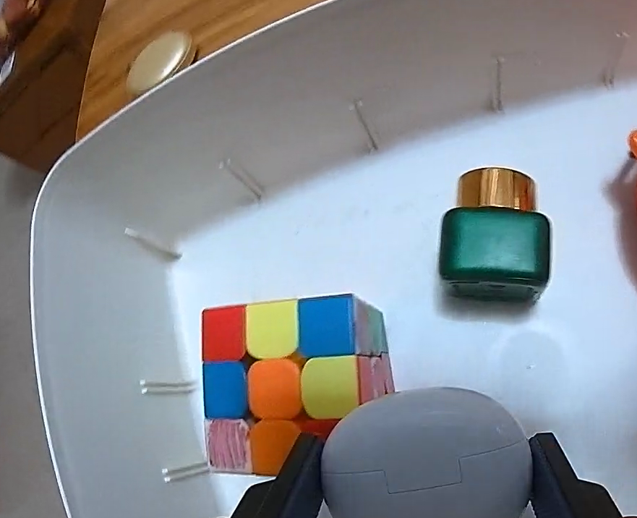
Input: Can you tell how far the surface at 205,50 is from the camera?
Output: 10.6 inches
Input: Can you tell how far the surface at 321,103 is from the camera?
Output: 6.5 inches
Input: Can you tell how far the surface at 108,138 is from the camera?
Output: 6.0 inches
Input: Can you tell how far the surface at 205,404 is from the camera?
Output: 5.4 inches
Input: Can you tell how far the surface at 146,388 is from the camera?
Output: 6.8 inches
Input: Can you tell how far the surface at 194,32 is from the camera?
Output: 11.1 inches
